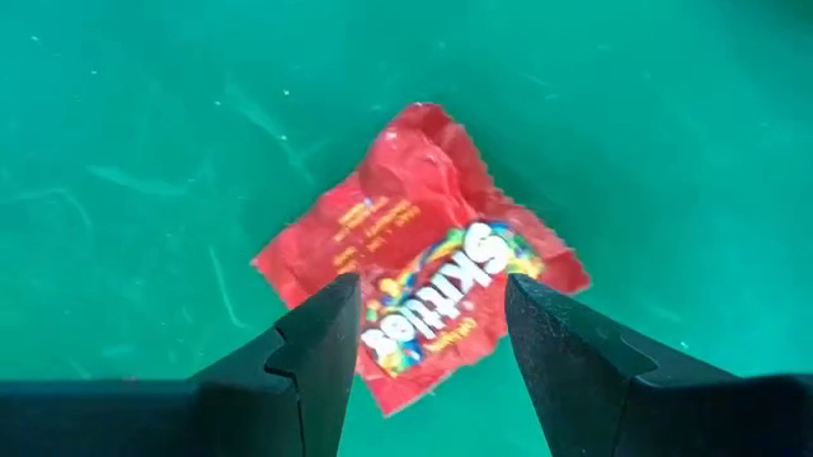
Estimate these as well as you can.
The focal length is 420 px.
Along the tool axis, the red candy packet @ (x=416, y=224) sits beyond the tool tip by 2.2 cm.
For the TCP to aim directly at the red candy packet, the required in-plane correction is 0.7 cm to the left and 1.2 cm up.
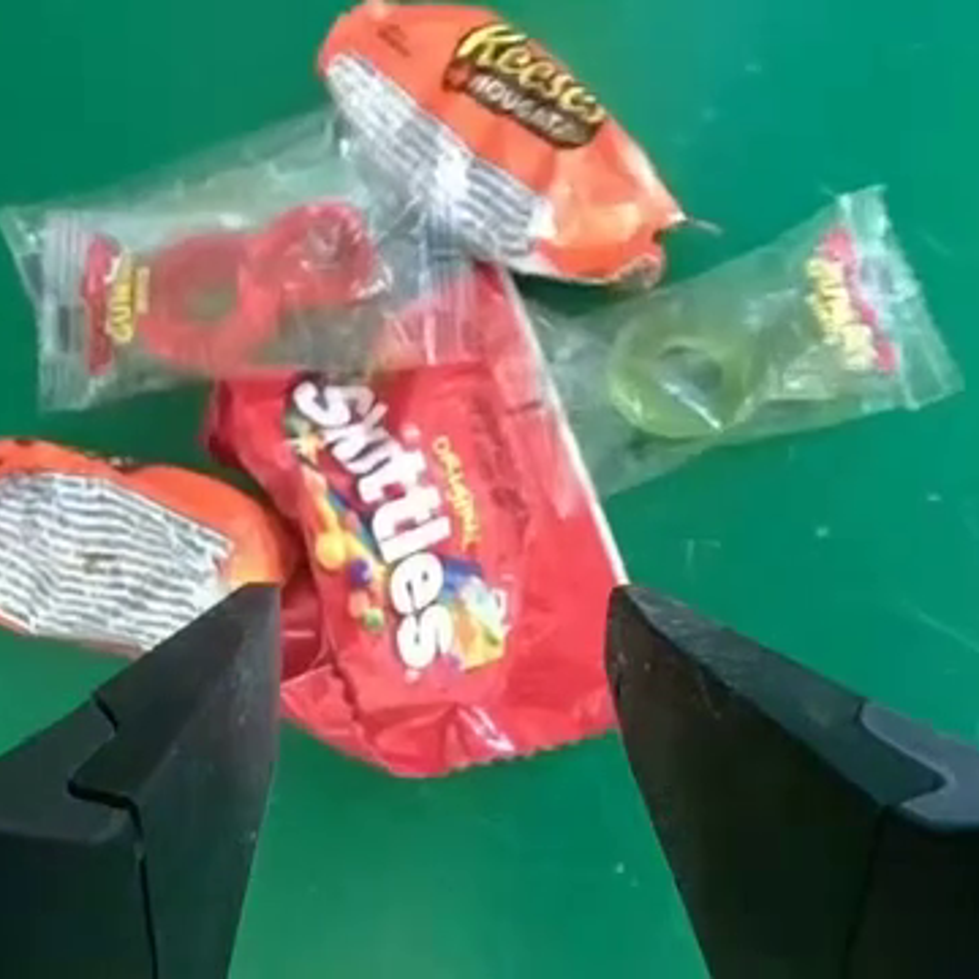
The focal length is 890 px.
Along the tool axis, the red candy packet @ (x=417, y=463) sits beyond the tool tip by 4.4 cm.
For the TCP to aim directly at the red candy packet @ (x=417, y=463), the required in-plane correction is 0.5 cm to the left and 0.7 cm up.
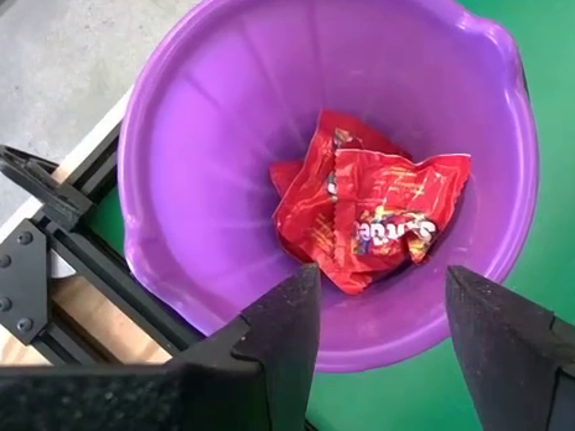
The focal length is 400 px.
Along the tool axis, the red candy packet @ (x=304, y=212) sits beyond the tool tip by 12.4 cm.
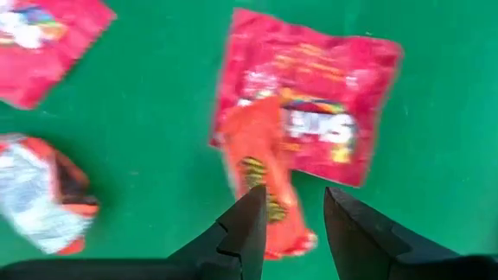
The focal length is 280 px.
Along the tool axis, the red candy bag @ (x=50, y=28) sits beyond the tool tip by 5.9 cm.
